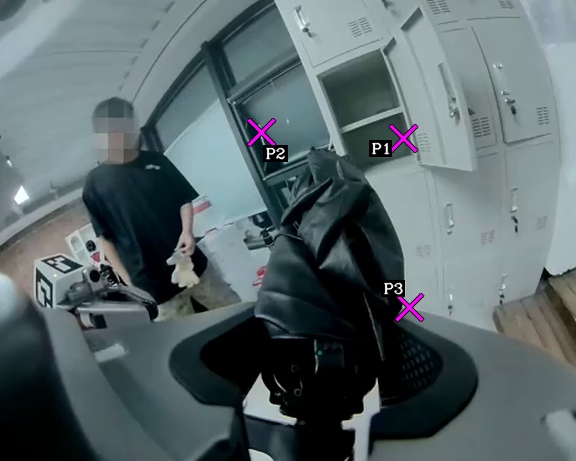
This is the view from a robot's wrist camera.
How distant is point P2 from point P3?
1836 millimeters
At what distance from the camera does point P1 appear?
758 millimeters
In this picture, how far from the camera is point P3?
793 millimeters
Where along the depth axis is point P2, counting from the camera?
1624 millimeters
